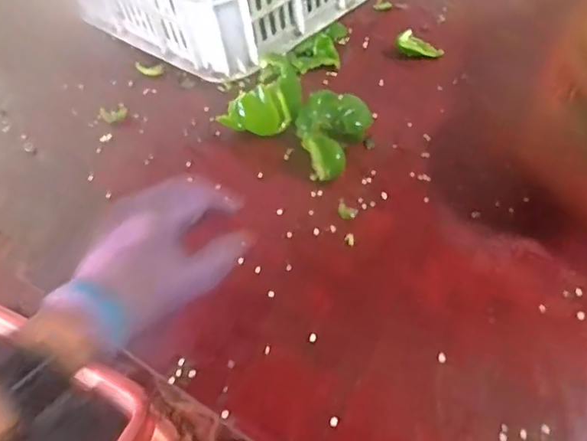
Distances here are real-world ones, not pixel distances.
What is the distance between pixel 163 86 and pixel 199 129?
0.109m

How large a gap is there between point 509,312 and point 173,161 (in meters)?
0.353

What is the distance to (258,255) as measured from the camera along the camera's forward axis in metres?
0.450

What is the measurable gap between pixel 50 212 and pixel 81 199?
0.098 feet

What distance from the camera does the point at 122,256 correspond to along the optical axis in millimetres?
315

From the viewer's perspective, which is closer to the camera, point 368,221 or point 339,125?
point 368,221

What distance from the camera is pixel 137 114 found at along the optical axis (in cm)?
62.0

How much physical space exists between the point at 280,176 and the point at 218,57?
192 millimetres

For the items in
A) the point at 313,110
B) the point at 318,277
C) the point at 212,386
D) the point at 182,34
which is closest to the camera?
the point at 212,386

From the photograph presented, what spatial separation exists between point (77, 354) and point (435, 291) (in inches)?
10.07

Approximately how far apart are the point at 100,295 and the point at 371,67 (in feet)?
1.454

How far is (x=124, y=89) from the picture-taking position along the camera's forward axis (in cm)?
65.7

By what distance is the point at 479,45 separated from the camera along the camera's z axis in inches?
25.21

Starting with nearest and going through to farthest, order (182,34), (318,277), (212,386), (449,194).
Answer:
1. (212,386)
2. (318,277)
3. (449,194)
4. (182,34)

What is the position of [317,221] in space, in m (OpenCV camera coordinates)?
(0.021, 0.001, 0.466)

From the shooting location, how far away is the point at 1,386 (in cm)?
26.0

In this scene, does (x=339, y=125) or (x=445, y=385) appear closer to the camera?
(x=445, y=385)

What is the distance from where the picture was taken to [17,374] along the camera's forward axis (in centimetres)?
26.4

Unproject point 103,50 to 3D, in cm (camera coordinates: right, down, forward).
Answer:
(-25.9, -23.2, 74.0)

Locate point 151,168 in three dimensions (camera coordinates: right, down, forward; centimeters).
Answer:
(-14.3, -5.3, 54.4)

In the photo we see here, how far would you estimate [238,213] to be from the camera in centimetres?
47.9

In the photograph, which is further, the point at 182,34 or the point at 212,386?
the point at 182,34

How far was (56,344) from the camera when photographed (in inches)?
11.03
